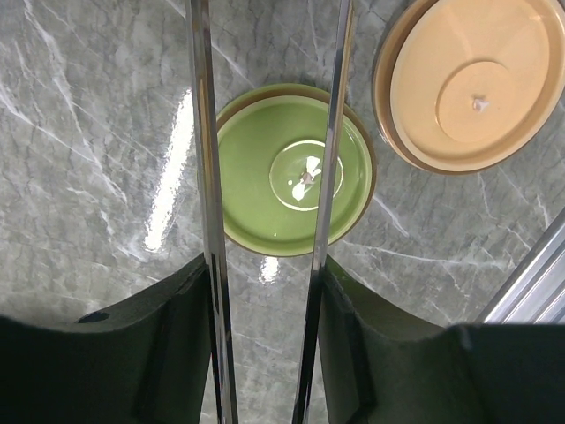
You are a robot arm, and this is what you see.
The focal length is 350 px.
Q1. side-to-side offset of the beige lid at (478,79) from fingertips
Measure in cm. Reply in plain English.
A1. 12 cm right, approximately.

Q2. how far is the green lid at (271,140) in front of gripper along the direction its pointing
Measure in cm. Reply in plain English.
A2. The green lid at (271,140): 8 cm.

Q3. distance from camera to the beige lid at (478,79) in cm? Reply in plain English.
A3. About 20 cm from the camera.

